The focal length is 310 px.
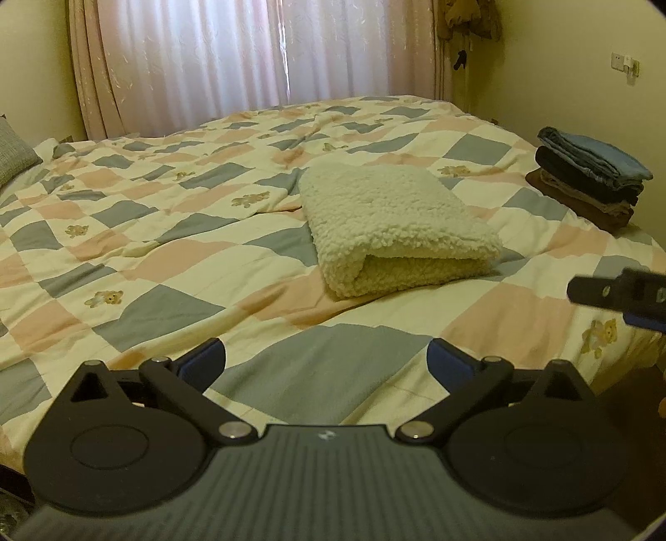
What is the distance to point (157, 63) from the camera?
144.5 centimetres

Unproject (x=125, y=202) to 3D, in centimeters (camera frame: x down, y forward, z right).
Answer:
(-16.4, 68.1, -53.4)

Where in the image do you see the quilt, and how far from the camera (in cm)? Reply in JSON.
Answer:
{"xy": [167, 233], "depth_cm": 55.8}

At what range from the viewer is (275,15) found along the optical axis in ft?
4.669

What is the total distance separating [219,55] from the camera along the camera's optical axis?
153.0 cm

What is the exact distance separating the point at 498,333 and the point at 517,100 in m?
2.081

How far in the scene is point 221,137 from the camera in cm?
104.3

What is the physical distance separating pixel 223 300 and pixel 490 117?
238.9cm

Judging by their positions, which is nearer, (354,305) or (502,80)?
(354,305)

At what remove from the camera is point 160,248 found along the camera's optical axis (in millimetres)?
500

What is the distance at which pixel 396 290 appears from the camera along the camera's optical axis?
38.4 centimetres

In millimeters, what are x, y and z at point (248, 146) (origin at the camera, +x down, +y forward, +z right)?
(-356, 864, -237)

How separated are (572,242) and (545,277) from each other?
0.546 feet

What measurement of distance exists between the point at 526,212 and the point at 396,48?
1820 millimetres

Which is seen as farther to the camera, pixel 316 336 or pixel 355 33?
pixel 355 33

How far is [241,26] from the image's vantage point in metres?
1.432

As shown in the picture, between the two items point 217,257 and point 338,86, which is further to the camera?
point 338,86

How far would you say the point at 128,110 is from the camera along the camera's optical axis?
157.5 cm
